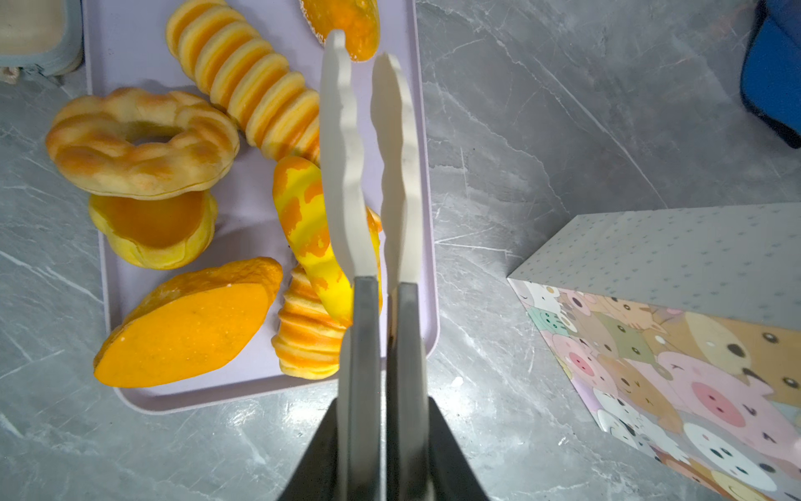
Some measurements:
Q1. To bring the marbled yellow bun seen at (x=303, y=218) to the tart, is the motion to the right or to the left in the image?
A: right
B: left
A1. B

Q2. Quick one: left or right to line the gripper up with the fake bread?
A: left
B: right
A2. A

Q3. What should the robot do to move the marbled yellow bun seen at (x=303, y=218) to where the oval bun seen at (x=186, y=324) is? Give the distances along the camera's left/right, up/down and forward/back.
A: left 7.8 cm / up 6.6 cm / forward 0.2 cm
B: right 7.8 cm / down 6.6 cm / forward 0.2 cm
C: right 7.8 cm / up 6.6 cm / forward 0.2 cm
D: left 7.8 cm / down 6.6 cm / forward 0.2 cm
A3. D

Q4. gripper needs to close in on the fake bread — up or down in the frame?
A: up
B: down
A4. A

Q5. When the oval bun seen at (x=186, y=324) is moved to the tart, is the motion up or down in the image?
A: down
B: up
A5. B

